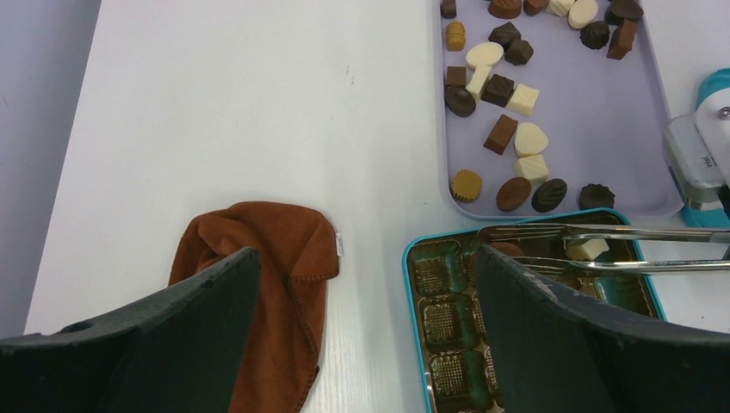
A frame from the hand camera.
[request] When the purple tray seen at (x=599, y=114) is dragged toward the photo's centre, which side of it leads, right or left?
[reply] left
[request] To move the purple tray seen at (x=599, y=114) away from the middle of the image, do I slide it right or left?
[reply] right
